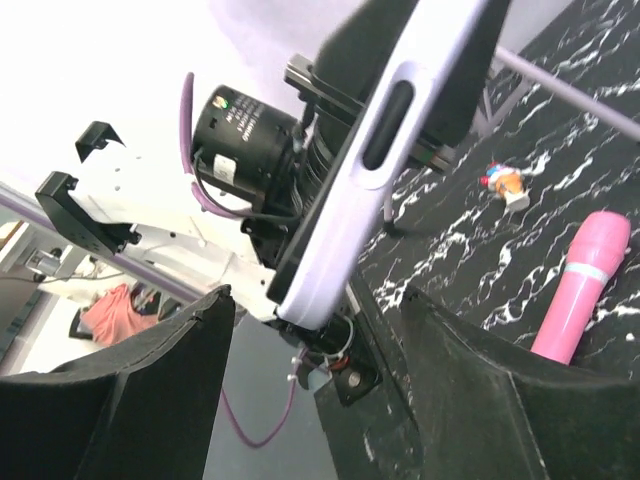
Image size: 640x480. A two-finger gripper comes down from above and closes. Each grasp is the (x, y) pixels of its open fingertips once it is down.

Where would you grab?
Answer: [[496, 204], [533, 173]]

